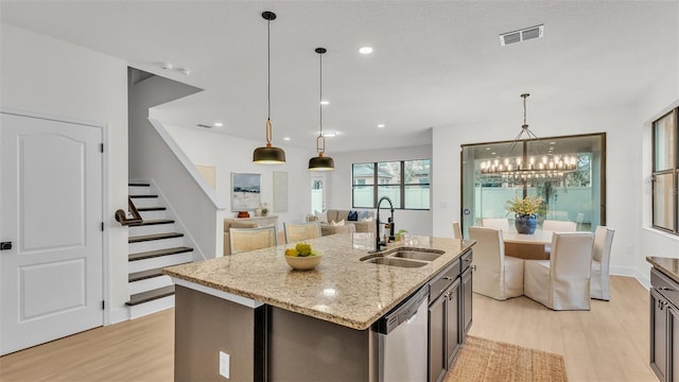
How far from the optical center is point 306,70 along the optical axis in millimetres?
3537

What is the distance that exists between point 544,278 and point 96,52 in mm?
5489

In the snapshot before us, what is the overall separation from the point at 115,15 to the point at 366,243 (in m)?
2.74

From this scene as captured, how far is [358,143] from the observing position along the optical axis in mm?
8797

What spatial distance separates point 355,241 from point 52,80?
10.3 feet

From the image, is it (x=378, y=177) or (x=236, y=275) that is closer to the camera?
(x=236, y=275)

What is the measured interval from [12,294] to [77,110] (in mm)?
1696

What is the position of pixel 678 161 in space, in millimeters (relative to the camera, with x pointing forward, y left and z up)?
(3691, -3839, 330)

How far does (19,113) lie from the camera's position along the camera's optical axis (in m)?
2.76

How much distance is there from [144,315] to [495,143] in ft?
19.7

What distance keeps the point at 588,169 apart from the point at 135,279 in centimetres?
680

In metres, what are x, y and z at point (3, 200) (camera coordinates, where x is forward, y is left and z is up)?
(2.70, 2.78, -0.07)

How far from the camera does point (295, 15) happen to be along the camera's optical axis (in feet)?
8.02

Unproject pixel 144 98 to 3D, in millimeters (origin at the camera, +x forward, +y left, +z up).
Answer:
(5137, 3068, 1463)

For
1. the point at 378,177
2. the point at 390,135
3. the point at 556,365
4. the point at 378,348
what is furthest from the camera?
the point at 378,177

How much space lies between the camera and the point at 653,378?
2.41 m

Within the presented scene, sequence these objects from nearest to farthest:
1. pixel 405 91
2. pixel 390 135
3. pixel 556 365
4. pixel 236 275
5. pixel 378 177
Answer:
1. pixel 236 275
2. pixel 556 365
3. pixel 405 91
4. pixel 390 135
5. pixel 378 177

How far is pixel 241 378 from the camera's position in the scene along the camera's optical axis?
65.3 inches

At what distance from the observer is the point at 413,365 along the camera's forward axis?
167 cm

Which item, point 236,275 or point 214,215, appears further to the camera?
point 214,215

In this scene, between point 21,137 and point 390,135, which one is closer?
point 21,137

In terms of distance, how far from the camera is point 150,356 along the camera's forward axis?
106 inches

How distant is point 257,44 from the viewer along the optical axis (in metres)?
2.93
